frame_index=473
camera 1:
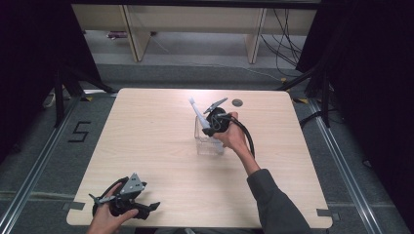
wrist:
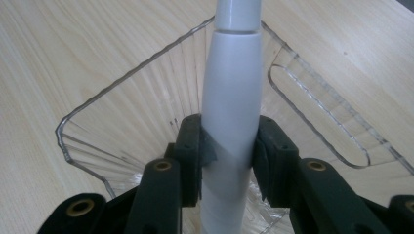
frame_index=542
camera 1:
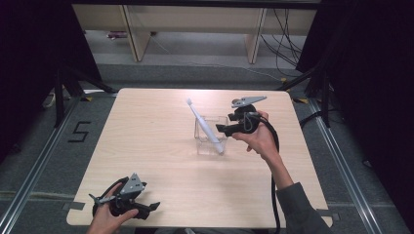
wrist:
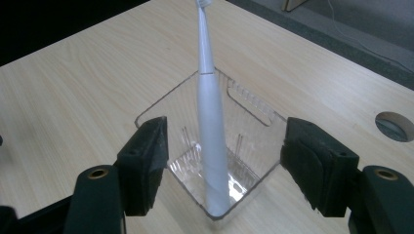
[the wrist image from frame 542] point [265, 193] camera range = 24.6 cm
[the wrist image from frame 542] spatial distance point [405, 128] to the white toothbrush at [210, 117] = 29.1 cm
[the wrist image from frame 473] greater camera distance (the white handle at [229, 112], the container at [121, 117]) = the container
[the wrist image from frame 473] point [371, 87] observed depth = 21.1 cm
